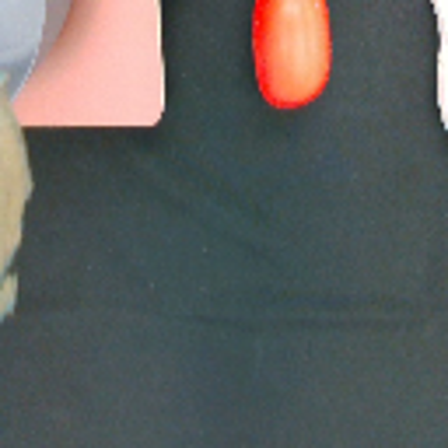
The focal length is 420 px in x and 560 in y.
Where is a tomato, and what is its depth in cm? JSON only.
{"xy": [292, 50], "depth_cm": 27.0}
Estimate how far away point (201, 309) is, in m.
0.377
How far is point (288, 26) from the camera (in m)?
0.268
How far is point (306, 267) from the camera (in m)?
0.368
